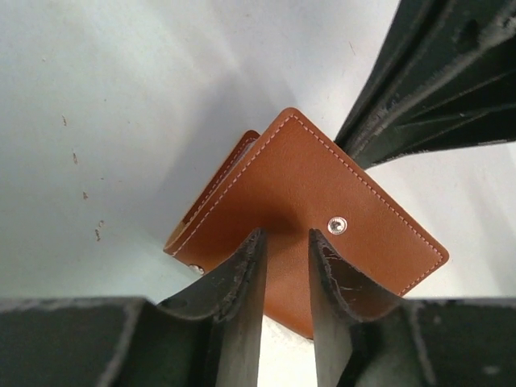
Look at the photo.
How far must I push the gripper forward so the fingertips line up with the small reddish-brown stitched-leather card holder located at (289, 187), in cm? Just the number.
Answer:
1.5
